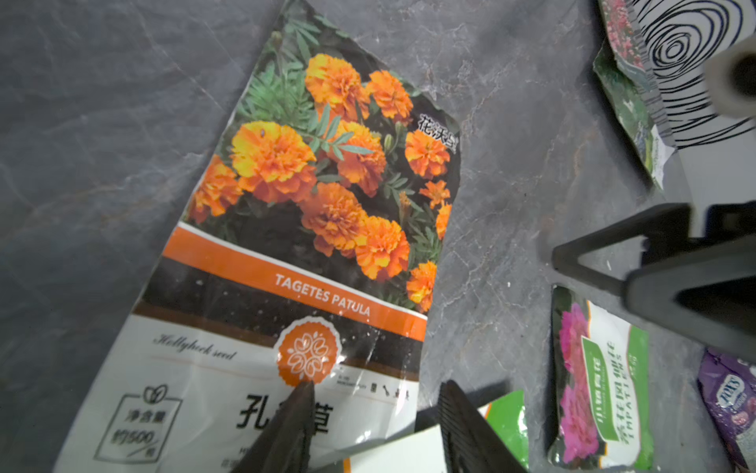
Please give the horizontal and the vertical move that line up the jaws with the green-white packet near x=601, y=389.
Right by 6.4 inches and down by 3.5 inches.

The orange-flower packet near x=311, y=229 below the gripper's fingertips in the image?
No.

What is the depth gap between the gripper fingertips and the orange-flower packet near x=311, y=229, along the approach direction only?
1.3 inches.

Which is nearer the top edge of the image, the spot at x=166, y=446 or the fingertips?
The fingertips.

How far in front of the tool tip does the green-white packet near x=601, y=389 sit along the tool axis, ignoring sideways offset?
2.4 inches.

